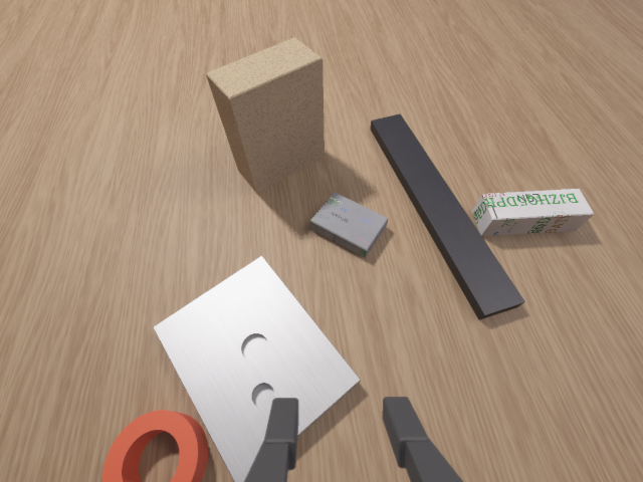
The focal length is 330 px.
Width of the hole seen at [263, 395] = 1.5 cm
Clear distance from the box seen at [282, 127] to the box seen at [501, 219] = 14.8 cm
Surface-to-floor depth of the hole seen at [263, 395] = 0.5 cm
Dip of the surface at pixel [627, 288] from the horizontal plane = 0 deg
